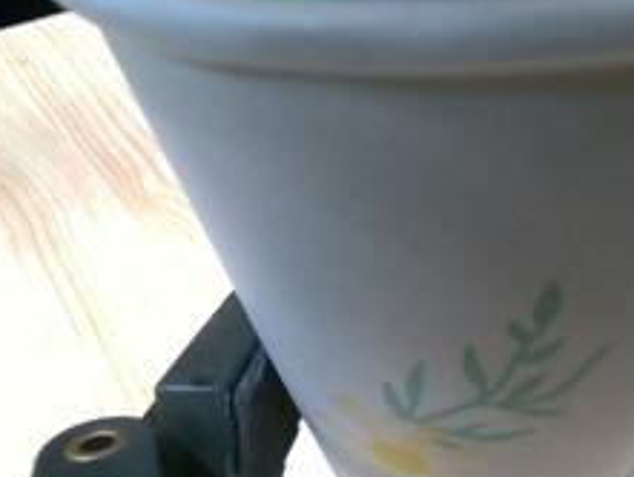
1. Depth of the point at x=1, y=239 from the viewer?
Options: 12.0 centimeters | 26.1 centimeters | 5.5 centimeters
26.1 centimeters
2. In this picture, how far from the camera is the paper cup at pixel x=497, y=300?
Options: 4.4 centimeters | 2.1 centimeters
4.4 centimeters
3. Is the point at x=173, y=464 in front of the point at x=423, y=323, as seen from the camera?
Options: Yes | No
No
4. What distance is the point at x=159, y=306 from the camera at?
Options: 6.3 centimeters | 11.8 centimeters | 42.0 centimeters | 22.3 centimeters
22.3 centimeters
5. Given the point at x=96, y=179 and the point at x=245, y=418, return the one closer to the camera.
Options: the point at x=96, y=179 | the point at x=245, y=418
the point at x=245, y=418
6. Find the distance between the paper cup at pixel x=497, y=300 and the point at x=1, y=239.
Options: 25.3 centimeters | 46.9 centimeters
25.3 centimeters
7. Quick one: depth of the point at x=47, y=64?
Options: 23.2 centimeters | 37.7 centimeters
37.7 centimeters
